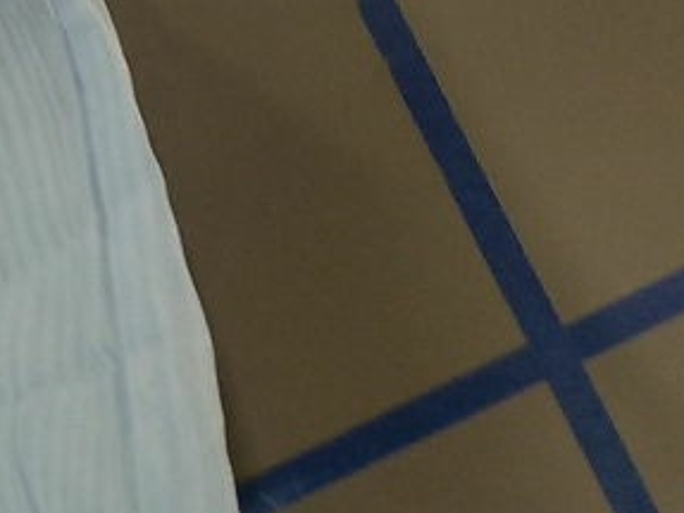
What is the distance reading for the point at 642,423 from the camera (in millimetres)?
294

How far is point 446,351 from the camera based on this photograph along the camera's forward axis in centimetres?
29.3

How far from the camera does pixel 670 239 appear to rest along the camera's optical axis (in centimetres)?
29.6

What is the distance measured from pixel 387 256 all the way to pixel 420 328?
0.020 m

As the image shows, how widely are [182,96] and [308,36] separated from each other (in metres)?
0.038

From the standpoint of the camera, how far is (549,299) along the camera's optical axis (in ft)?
0.965

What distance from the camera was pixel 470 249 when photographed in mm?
294

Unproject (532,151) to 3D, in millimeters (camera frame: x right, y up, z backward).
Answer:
(49, 28, -295)

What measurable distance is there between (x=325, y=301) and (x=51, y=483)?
0.274 ft

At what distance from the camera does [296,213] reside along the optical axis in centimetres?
29.3

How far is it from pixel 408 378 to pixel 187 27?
110 mm

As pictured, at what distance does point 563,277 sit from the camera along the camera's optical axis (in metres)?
0.294

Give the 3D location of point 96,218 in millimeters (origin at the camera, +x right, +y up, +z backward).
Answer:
(-63, 10, -280)

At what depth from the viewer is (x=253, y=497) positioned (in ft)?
0.952

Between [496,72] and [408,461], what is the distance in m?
0.104

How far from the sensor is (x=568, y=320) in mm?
294

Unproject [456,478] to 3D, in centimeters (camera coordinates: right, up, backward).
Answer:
(2.9, -5.6, -29.2)
